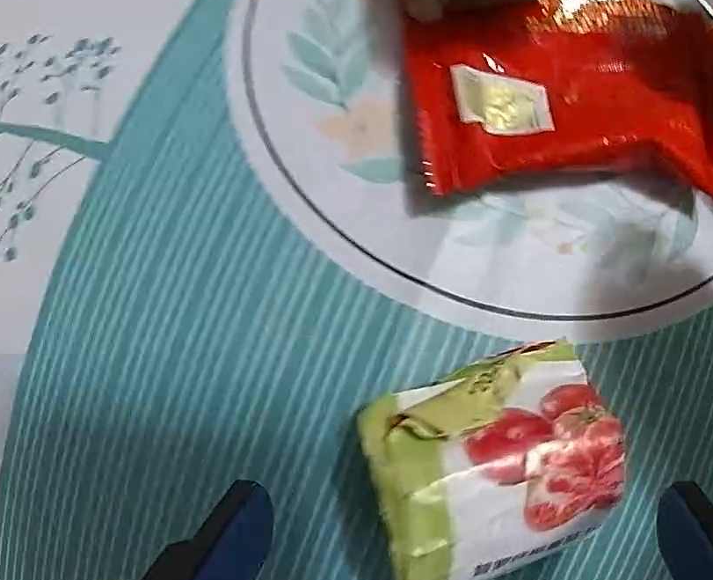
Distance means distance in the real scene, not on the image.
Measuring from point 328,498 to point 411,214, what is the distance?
0.256 ft

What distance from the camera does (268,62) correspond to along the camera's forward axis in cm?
15.3

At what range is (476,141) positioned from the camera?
0.134 meters

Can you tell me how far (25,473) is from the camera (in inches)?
5.62

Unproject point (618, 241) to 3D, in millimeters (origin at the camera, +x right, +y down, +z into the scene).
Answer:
(72, -15, 138)

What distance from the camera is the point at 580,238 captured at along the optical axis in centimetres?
13.9

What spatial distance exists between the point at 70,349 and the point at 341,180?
9.4 cm

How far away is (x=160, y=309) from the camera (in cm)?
14.5

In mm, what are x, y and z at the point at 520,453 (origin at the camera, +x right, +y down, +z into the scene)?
(34, 35, 108)

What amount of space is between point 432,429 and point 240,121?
0.333 ft

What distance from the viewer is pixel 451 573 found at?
4.16 inches

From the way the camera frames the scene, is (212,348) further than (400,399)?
Yes

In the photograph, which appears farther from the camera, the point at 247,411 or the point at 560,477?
the point at 247,411

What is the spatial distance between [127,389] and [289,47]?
11.0 cm

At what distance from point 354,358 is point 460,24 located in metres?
0.098

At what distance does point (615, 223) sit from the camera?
13.9 centimetres

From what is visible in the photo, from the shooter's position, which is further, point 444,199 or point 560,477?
point 444,199

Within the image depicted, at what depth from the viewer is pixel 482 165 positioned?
0.134m

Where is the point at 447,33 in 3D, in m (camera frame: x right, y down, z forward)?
(0.023, -0.073, 0.140)

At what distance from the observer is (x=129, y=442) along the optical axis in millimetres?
141
